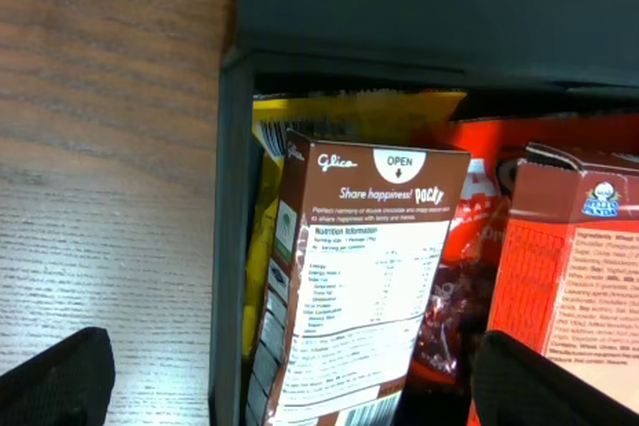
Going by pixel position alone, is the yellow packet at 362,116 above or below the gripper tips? above
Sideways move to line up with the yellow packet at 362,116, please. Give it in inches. 1.3 right
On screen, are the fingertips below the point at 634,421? no
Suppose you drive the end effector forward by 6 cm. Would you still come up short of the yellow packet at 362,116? yes
